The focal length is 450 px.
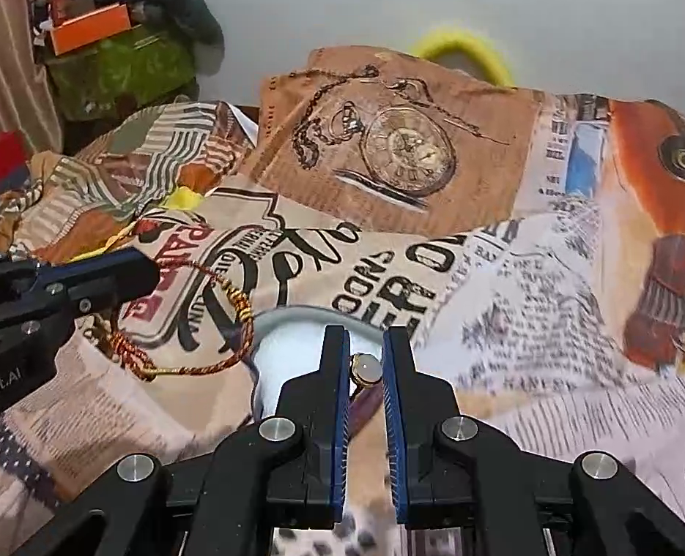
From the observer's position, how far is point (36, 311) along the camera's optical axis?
127mm

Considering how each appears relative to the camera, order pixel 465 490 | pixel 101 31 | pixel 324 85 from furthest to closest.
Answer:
pixel 101 31, pixel 324 85, pixel 465 490

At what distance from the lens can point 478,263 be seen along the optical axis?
373mm

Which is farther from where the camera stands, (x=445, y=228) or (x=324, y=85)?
(x=324, y=85)

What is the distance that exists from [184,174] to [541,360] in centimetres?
82.8

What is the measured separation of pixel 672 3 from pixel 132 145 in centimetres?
151.7

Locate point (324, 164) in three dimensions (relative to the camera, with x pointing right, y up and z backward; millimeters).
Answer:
(-23, 141, -552)

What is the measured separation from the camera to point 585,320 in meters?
0.307

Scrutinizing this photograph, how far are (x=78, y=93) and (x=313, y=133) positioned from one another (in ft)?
4.436

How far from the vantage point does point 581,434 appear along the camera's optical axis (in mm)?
226

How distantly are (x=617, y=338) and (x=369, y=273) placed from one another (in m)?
0.205

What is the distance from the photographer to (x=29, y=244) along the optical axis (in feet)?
2.284

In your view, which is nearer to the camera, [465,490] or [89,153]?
[465,490]

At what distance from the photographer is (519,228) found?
39.6 cm

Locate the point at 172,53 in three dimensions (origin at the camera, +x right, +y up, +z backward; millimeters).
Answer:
(-656, 837, -1477)

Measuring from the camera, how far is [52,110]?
4.704 feet

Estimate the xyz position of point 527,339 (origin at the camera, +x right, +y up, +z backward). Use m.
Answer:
(0.131, -0.046, -0.303)

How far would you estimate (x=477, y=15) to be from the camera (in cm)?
113.0

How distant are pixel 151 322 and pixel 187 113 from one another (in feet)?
2.764

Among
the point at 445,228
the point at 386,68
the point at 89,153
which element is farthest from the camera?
the point at 89,153

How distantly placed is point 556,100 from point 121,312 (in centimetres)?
73.3

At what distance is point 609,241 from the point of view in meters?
0.387

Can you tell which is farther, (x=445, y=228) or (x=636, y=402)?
(x=445, y=228)
